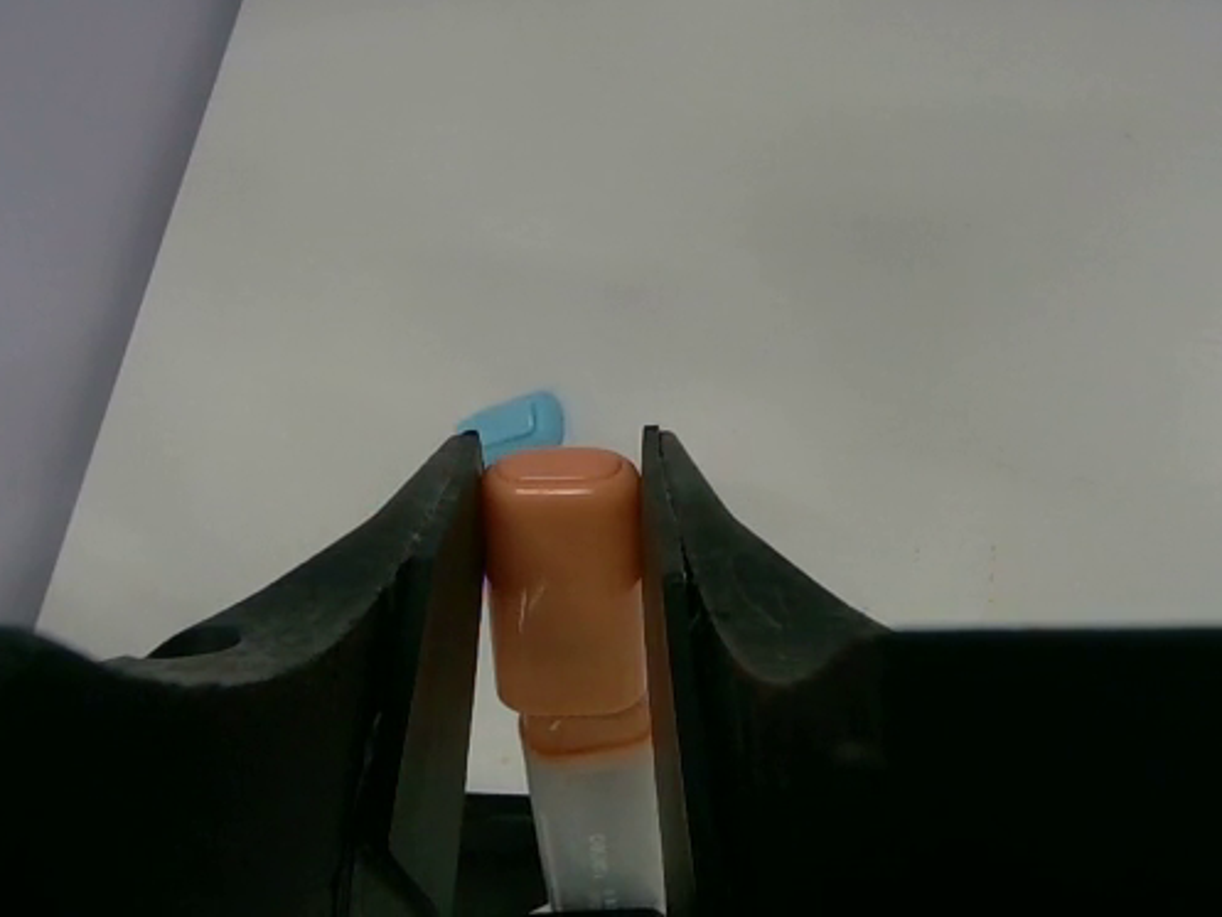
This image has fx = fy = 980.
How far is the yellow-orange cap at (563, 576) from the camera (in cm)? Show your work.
Actual size ≈ 4.1 cm
Endpoints: (559, 448), (568, 713)
Size in the image = √((568 − 559)² + (713 − 448)²) = 265 px
Depth = focal length × actual size ÷ size in the image = 980 × 4.1 ÷ 265 = 15.2 cm
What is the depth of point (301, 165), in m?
0.558
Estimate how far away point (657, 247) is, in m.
0.395
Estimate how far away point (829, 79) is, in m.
0.369
